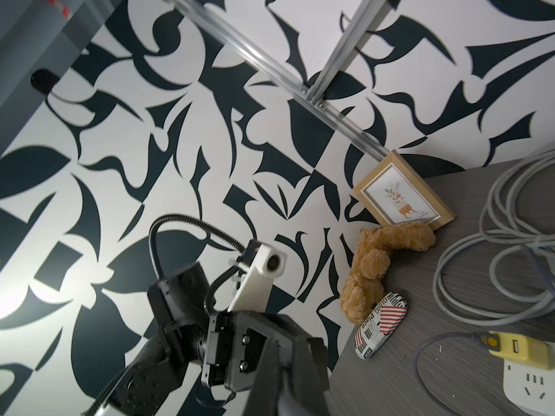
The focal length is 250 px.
Operator: which is nearer, the spot at pixel 42,336 or the spot at pixel 351,54
Tell me briefly.
Robot: The spot at pixel 351,54, it seems.
Operator: How far into the scene is the spot at pixel 329,151, counting from the camera (millimeters)? Tell me briefly.
Robot: Around 719 mm.
Operator: Tell me the distance between the camera and the spot at pixel 469,175. [millimeters] Answer in a sentence.
Robot: The depth is 546 mm.
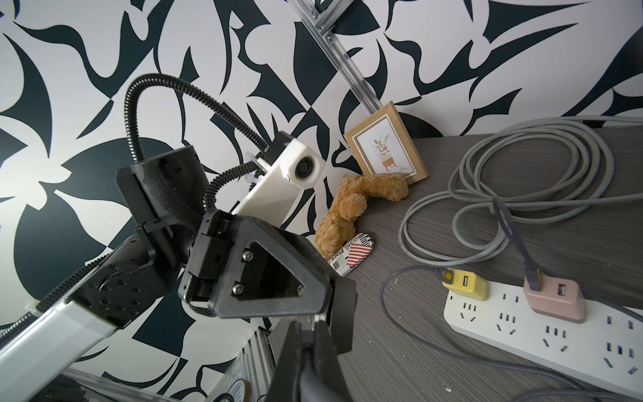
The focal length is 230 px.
Operator: which is nearer, the spot at pixel 569,82 or the spot at pixel 550,280
Tell me briefly.
Robot: The spot at pixel 550,280, it seems.
Operator: How far into the scene is the spot at pixel 52,94, counting from the camera (millimeters)? Tell me briefly.
Robot: Around 441 mm.
Operator: Tell me the distance between the camera and the spot at pixel 529,354. [millimeters] Answer in a sentence.
Robot: The depth is 257 mm.
